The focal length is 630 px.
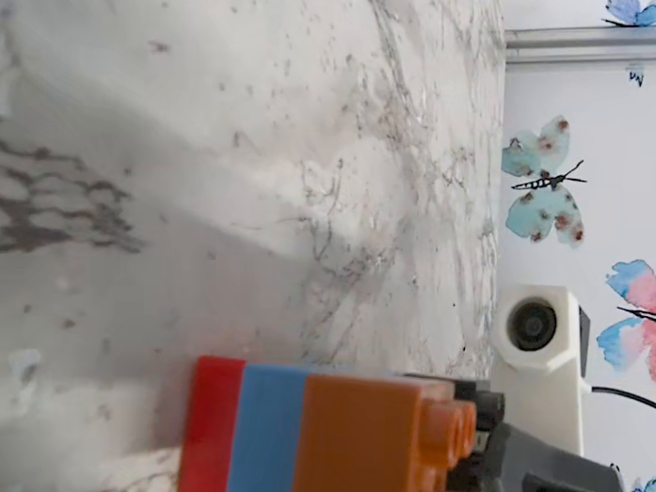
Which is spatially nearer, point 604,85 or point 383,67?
point 383,67

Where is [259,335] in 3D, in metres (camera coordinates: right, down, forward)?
(-0.017, 0.024, 0.187)

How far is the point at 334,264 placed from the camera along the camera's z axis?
24.0cm

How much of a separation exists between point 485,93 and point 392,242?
12.79 inches

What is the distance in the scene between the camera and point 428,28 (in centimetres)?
37.5

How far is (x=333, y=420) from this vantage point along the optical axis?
0.323 feet

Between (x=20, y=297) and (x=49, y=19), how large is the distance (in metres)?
0.043

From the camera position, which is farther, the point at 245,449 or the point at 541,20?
the point at 541,20

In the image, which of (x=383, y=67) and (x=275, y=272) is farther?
(x=383, y=67)

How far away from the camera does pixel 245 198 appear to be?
17.8 centimetres

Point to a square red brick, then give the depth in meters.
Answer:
[209,438], 0.149 meters

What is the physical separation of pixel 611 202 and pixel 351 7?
21.38 inches

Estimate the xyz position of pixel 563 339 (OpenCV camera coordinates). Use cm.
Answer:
(8.7, 3.3, 22.2)

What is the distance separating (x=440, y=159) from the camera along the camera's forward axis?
0.419m

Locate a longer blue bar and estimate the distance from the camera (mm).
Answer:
[265,457], 119 mm

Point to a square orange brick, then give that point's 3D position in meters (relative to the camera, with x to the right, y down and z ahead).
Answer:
[369, 490], at (0.007, 0.034, 0.094)

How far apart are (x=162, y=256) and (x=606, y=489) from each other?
5.41 inches

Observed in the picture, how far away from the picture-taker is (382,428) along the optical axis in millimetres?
95

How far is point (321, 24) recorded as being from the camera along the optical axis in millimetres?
224

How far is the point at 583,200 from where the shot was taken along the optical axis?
702 millimetres
